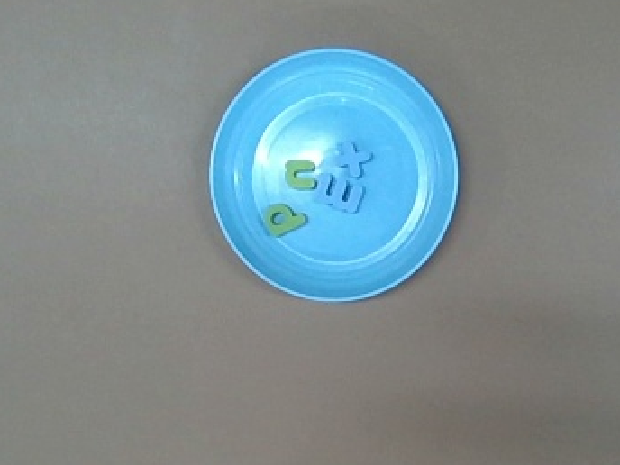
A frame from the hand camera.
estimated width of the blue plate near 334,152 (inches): 7.8
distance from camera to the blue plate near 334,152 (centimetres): 57.4
